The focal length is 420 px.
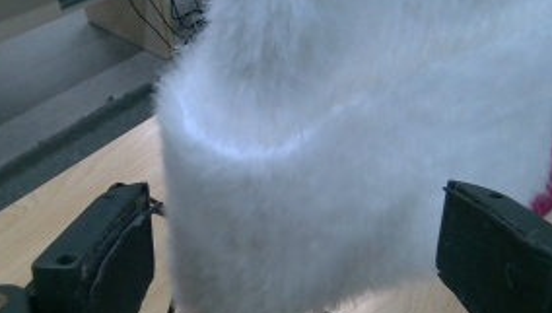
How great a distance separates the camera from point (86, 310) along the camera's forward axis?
0.214 feet

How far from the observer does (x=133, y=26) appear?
1.78 metres

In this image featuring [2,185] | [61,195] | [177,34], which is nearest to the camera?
[61,195]

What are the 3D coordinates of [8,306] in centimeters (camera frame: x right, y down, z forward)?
(-4.0, 2.2, 5.9)

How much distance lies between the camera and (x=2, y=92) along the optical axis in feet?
5.13

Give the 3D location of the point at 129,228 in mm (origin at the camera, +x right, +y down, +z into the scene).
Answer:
(-30, 15, 83)

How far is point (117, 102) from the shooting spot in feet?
5.03

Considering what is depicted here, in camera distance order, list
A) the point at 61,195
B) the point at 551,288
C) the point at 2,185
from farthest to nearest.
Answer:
the point at 2,185 → the point at 61,195 → the point at 551,288

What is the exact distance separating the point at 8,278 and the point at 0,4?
3.707 ft

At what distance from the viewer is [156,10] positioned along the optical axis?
65.74 inches

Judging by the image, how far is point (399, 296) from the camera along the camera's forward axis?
360 mm

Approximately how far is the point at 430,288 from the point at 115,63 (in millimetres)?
1646

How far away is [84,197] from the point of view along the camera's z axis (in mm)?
432

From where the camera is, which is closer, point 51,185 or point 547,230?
point 547,230

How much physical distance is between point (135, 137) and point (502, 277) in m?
0.48

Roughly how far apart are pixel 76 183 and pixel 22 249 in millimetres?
90

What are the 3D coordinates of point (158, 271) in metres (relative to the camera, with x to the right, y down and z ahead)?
(-0.107, 0.104, 0.371)

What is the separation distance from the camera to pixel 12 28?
48.72 inches

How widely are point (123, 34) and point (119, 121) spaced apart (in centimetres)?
56.8

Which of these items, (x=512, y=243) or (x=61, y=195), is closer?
(x=512, y=243)

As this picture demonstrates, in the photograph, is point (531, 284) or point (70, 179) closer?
point (531, 284)

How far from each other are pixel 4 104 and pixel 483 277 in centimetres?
178.1

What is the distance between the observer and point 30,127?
4.651 feet
